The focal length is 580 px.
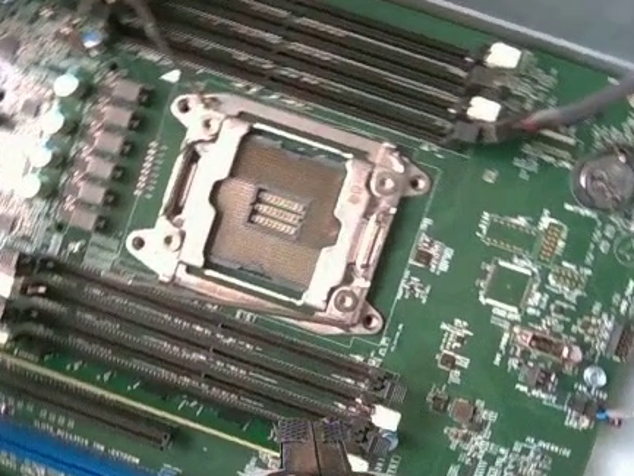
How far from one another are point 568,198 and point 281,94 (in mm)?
117

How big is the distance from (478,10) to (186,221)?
13.5 centimetres

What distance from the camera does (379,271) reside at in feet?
0.735

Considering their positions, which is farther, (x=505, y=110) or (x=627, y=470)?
(x=627, y=470)

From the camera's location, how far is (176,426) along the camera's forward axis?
220mm

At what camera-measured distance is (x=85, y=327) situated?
0.715 ft

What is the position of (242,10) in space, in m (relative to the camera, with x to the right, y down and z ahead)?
(-0.029, -0.088, 0.223)

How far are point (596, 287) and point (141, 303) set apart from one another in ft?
0.574

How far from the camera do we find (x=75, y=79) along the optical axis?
0.217 m

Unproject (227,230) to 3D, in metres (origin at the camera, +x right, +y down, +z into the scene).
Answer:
(-0.034, -0.003, 0.220)

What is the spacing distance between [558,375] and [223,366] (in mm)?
129

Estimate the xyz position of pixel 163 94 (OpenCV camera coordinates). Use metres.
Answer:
(-0.060, -0.056, 0.223)

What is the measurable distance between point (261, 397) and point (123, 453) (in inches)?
2.36

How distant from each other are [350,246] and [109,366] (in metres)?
0.105

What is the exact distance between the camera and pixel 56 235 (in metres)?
0.222

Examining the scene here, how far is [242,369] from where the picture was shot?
0.723 feet

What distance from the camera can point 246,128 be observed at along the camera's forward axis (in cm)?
21.7

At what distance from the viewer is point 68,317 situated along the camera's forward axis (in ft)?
0.718

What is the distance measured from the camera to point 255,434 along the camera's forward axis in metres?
0.221
